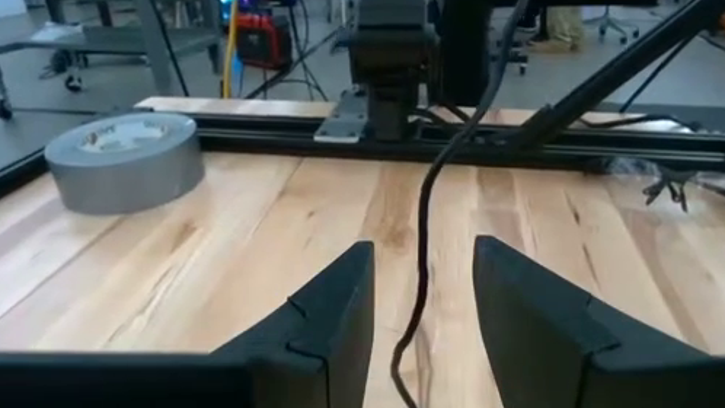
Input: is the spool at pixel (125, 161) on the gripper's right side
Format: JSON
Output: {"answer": false}
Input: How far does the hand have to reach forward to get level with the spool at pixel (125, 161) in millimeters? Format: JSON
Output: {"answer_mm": 297}
